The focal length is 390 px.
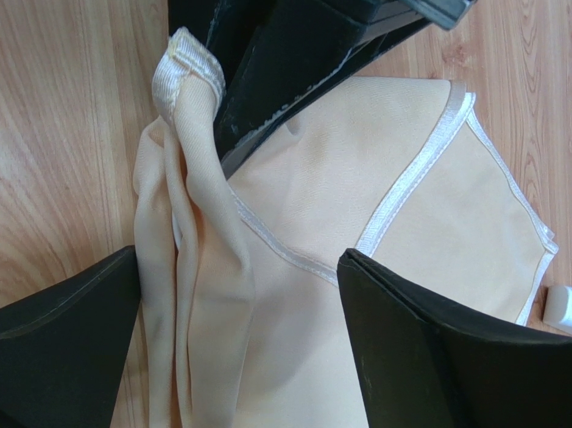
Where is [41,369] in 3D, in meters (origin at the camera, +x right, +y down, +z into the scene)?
(-0.048, 0.031, 0.072)

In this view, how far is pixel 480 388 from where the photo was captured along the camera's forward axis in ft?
0.211

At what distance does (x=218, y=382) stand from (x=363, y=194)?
0.126m

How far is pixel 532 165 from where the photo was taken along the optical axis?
1.083 feet

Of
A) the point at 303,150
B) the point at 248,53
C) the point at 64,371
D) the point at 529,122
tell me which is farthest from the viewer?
the point at 529,122

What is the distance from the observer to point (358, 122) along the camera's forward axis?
0.219m

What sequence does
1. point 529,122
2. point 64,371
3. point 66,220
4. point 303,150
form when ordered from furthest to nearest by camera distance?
1. point 529,122
2. point 303,150
3. point 66,220
4. point 64,371

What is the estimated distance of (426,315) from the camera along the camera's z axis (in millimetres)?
87

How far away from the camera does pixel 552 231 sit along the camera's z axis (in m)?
0.352

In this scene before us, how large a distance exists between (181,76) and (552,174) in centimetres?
35.1

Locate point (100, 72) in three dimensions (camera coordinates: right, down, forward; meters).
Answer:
(-0.070, -0.054, 0.140)

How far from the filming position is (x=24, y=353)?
0.066 m

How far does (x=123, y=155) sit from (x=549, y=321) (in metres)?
0.340

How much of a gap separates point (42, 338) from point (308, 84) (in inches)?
3.28

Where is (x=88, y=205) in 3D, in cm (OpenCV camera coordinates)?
(-7.3, -0.3, 13.8)

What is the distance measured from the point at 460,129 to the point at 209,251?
0.700 ft

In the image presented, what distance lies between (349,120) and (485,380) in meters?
0.170

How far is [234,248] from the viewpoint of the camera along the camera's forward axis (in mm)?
122

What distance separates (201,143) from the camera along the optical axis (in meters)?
0.105

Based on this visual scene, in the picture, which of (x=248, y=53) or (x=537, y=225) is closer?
(x=248, y=53)

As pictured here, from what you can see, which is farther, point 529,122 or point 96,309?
point 529,122

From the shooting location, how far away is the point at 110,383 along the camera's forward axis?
111mm
